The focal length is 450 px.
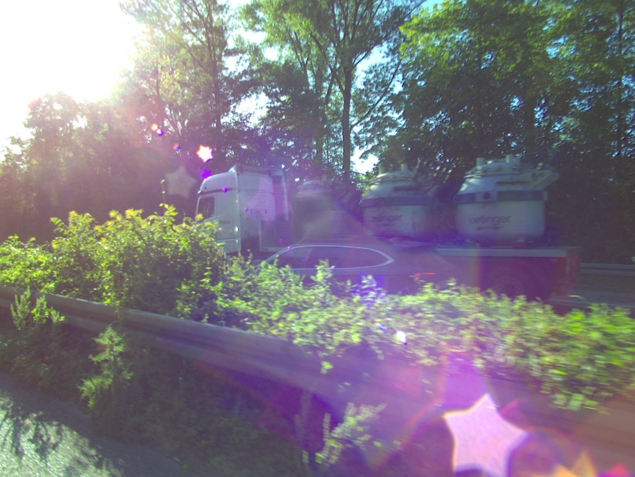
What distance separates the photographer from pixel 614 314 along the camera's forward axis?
279 cm

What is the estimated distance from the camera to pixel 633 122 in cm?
2088

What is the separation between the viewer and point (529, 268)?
621cm

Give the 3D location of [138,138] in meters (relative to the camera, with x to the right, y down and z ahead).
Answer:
(-13.86, -7.53, 33.35)

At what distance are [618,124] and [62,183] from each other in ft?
127

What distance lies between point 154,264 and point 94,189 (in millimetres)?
35719

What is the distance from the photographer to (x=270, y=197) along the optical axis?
13333 mm

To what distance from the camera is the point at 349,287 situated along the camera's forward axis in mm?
7496

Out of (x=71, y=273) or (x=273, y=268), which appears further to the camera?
(x=71, y=273)

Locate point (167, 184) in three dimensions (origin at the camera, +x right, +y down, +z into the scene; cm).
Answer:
(-982, -345, 2846)

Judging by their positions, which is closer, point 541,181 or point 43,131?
point 541,181

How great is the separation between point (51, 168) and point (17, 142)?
5946 millimetres

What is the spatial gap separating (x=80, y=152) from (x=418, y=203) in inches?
1318

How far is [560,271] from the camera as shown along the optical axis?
6.35 metres

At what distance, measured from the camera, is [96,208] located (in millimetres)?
34192

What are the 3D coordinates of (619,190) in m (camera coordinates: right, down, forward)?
(5.67, -0.89, 9.23)

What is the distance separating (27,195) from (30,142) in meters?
4.83

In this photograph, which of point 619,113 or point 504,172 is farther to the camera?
point 619,113

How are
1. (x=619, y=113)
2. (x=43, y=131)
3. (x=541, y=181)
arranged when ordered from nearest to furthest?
(x=541, y=181) → (x=619, y=113) → (x=43, y=131)

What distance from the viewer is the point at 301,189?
14.6 metres

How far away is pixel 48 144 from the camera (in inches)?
1647

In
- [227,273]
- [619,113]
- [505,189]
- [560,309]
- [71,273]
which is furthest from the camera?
[619,113]

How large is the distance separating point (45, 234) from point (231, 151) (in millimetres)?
19674
